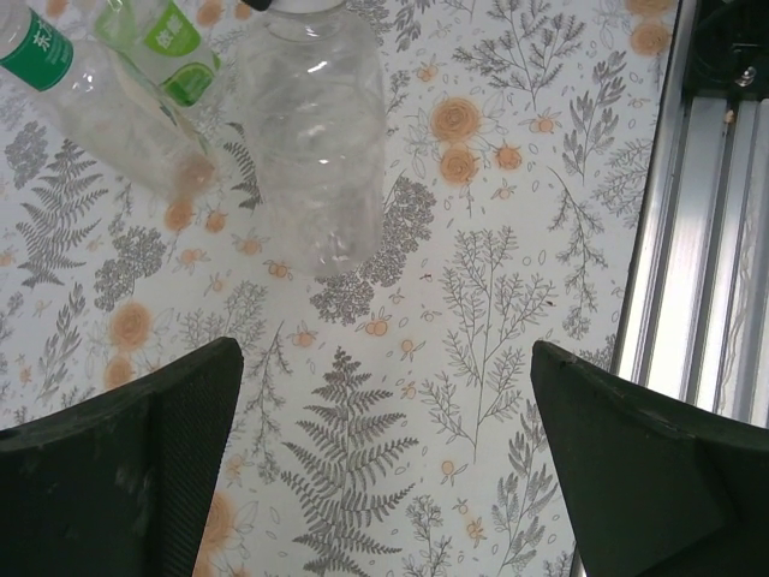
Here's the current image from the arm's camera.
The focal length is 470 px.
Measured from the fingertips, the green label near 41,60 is 27.5 cm away.
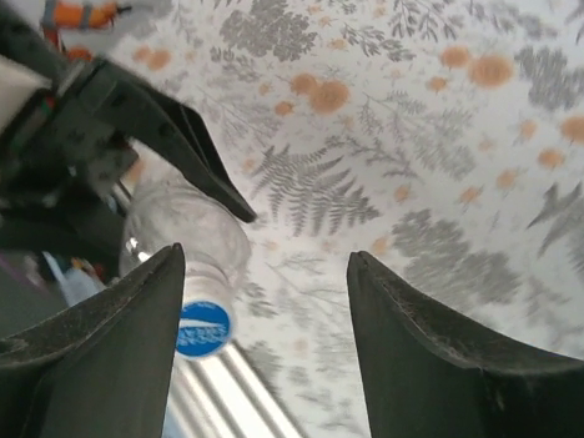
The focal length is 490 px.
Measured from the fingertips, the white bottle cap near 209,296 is 5.0 cm away.
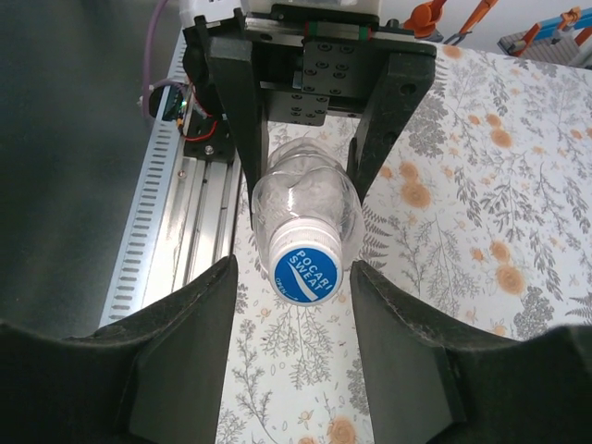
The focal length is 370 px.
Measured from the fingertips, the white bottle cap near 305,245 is 1.0 cm away.
